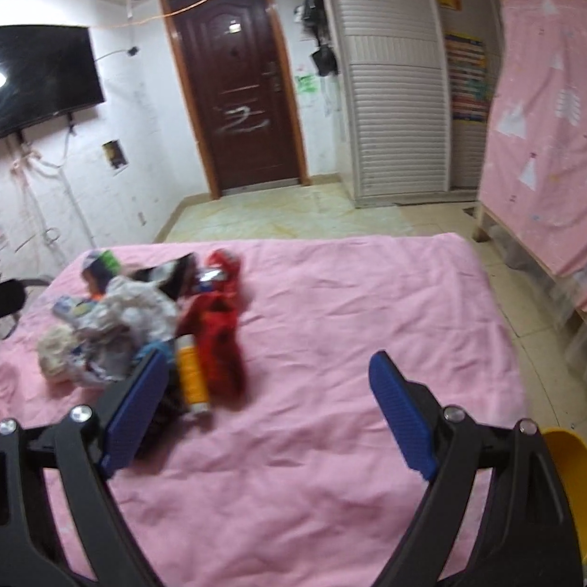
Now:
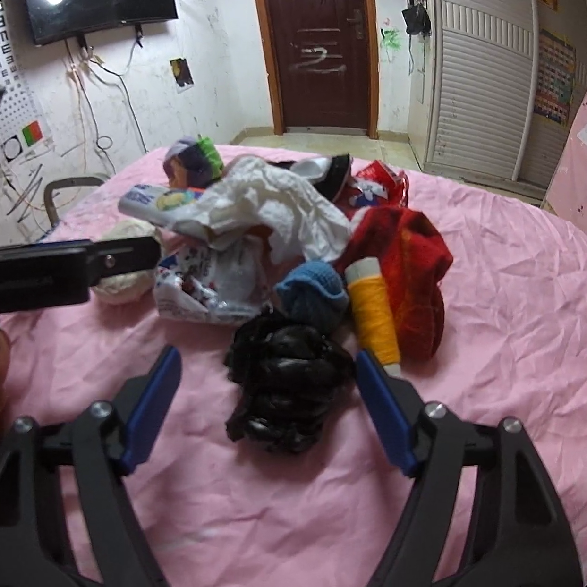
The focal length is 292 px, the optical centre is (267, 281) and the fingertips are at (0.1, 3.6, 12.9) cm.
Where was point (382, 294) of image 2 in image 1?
[191, 358]
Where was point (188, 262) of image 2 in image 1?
[89, 350]
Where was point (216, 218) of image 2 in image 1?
[102, 323]
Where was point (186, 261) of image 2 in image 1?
[88, 349]
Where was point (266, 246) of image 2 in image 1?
[130, 337]
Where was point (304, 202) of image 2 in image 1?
[148, 304]
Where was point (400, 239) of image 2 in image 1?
[200, 320]
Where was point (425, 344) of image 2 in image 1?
[226, 387]
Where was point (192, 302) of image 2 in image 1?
[91, 377]
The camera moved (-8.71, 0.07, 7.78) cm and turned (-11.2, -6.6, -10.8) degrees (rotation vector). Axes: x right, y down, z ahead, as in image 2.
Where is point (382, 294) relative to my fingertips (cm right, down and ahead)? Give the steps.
Match in image 1: (191, 358)
Lens distortion: small
Without the rotation = (191, 358) rotated by (11.2, 6.6, 10.8) degrees = (220, 287)
Disparity in x = 220 − 382 = -162 px
Pixels from centre = 220 − 267 = -47 px
Depth = (focal length × move right − pixels from centre × move ahead) ÷ disparity = (292 × (-8.71) − (-47) × 7.78) ÷ (-162) = (-2543.32 − (-365.66)) ÷ (-162) = -2177.66 ÷ (-162) = 13.4 cm
Right of the camera ≈ 5.6 cm
Down from the camera ≈ 0.7 cm
Offset = (right, down, depth) − fingertips = (5.6, 0.7, 13.4) − (0.1, 3.6, 12.9) = (5.5, -2.9, 0.5) cm
If I closed now, would that point be between the fingertips? no
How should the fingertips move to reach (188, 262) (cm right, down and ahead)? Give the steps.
Match in image 1: (89, 350)
Lens distortion: too large to triangulate
Estimated depth ≈ 15.2 cm
Right of the camera = (x − centre x) × depth ÷ focal length = (188 − 267) × 15.2 ÷ 292 = -4.1 cm
Down from the camera = (y − centre y) × depth ÷ focal length = (262 − 281) × 15.2 ÷ 292 = -1.0 cm
Offset = (right, down, depth) − fingertips = (-4.1, -1.0, 15.2) − (0.1, 3.6, 12.9) = (-4.2, -4.6, 2.3) cm
If I closed now, would that point be between the fingertips? no
